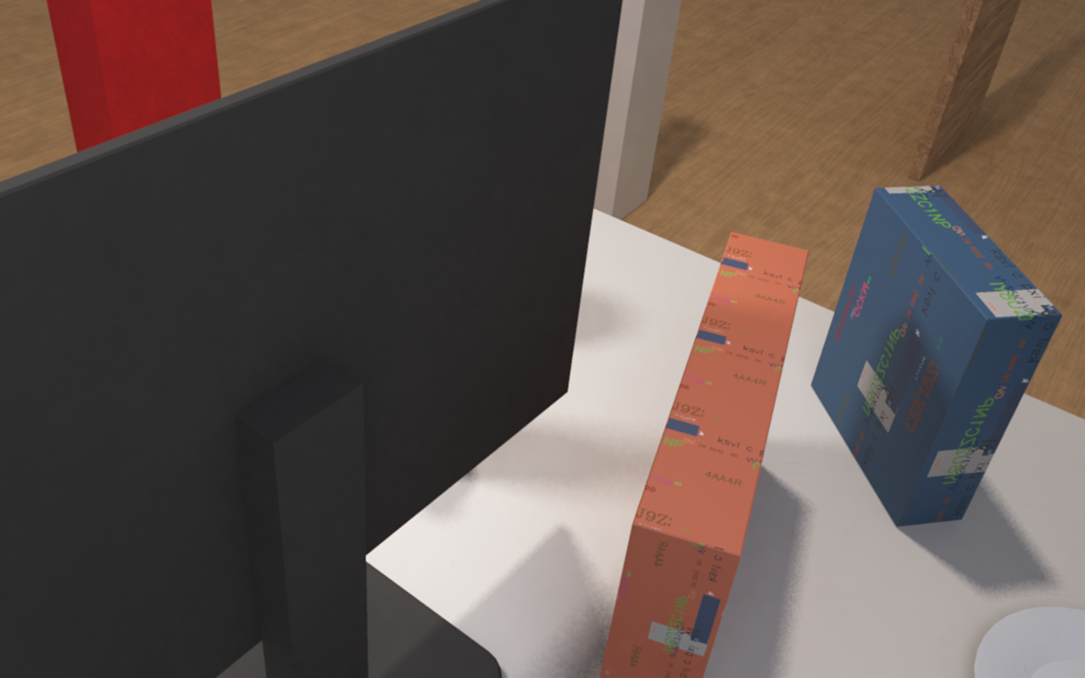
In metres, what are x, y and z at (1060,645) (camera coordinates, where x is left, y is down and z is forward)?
(-0.369, 0.218, 0.765)

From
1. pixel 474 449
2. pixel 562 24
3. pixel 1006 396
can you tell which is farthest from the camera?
pixel 1006 396

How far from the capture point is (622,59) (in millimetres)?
2269

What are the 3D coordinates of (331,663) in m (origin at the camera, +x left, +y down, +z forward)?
(0.120, 0.183, 0.608)

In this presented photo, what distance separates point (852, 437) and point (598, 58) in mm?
455

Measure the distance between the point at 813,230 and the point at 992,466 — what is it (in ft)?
5.708

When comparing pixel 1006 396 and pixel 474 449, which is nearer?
pixel 474 449

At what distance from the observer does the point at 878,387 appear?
864 mm

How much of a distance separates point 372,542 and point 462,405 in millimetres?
97

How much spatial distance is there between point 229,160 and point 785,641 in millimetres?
530

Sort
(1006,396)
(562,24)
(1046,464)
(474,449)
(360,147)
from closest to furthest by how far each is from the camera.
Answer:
(360,147) → (562,24) → (474,449) → (1006,396) → (1046,464)

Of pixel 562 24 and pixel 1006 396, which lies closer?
pixel 562 24

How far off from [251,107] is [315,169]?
1.96 inches

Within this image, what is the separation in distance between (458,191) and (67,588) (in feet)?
0.844

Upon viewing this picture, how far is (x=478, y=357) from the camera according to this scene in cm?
64.3

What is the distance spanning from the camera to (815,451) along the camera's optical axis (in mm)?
912

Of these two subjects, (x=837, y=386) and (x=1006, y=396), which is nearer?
(x=1006, y=396)

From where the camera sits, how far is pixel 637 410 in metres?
0.932

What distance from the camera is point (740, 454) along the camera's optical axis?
600mm

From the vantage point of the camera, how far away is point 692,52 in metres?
3.360

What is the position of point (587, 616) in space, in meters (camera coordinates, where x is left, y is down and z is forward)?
(-0.031, 0.195, 0.757)

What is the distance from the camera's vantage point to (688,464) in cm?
59.1

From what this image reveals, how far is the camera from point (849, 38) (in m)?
3.570
